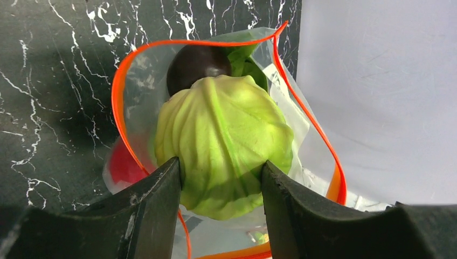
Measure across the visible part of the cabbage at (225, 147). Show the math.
Actual size ≈ 8.4 cm
Edge pixels: (190, 88), (259, 205)
Size in pixels = √((259 − 190)² + (205 − 88)²) = 136 px
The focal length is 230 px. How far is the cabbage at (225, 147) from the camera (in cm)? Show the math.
Depth = focal length × actual size / size in pixels = 230 × 8.4 / 136 = 14.2 cm
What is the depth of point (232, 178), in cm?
13.2
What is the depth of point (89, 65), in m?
0.289
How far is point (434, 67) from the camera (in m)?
0.524
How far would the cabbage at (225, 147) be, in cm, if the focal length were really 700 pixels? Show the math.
Depth = focal length × actual size / size in pixels = 700 × 8.4 / 136 = 43.2 cm
